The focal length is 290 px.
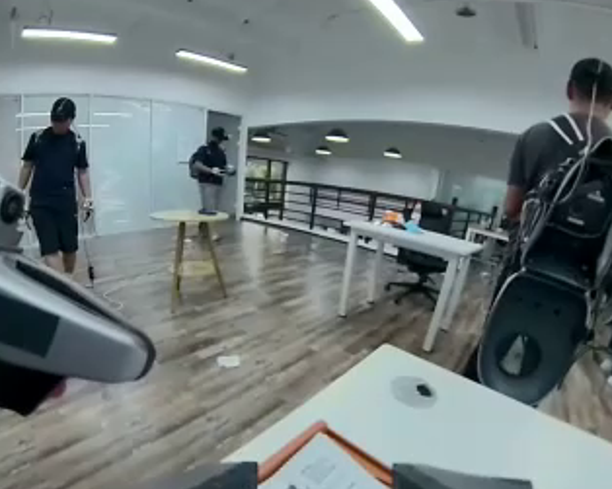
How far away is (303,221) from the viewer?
19.711 feet

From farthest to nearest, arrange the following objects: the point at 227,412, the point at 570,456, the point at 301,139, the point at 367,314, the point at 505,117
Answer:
the point at 301,139, the point at 505,117, the point at 367,314, the point at 227,412, the point at 570,456

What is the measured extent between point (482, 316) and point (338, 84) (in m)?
4.286

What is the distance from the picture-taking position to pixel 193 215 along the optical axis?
2.234m

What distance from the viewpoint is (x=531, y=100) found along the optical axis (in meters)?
3.238

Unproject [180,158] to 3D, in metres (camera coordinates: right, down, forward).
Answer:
(-2.328, -1.664, 5.438)

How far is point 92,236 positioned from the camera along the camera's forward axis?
435.5 centimetres

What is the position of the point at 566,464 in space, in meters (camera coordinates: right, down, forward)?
(0.308, 0.238, 0.205)

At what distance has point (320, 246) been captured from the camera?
460.1cm

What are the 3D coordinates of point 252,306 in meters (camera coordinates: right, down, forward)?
(-0.440, 0.496, 2.338)

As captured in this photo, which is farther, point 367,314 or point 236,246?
point 236,246

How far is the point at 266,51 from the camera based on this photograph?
18.505 feet

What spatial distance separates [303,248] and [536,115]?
12.165ft

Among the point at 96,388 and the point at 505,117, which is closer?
the point at 96,388

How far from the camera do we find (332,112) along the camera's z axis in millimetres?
5100

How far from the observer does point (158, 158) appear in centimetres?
512.7

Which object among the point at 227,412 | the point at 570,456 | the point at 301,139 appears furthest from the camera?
the point at 301,139

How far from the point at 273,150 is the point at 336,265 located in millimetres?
3782

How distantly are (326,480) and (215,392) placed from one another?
4.614ft

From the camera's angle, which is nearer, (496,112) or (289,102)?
(496,112)

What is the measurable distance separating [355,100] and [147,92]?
3.486 meters

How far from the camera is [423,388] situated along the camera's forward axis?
34.9 centimetres

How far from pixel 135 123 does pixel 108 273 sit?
317.3 centimetres
